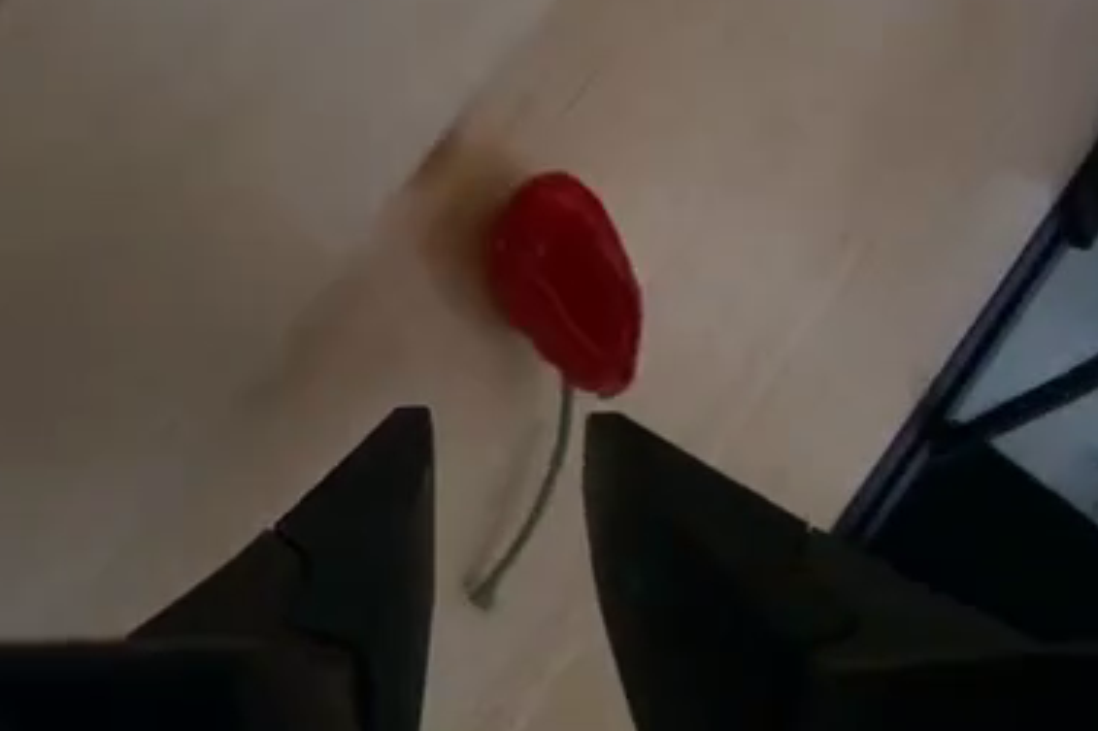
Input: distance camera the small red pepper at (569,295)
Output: ~0.128 m
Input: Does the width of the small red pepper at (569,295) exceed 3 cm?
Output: Nope
